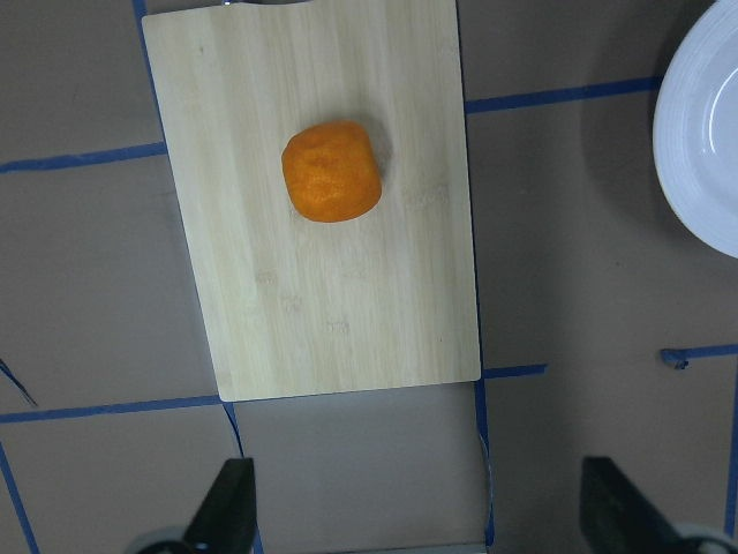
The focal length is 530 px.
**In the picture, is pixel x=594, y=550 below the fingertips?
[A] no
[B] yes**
B

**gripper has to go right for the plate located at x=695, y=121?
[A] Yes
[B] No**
A

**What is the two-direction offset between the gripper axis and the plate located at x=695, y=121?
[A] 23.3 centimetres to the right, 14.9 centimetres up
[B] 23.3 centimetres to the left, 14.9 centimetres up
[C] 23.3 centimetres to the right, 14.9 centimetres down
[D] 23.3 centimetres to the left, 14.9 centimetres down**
A

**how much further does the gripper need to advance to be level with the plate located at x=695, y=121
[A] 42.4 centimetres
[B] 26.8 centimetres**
B

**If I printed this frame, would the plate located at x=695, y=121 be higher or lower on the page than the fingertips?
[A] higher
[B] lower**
A

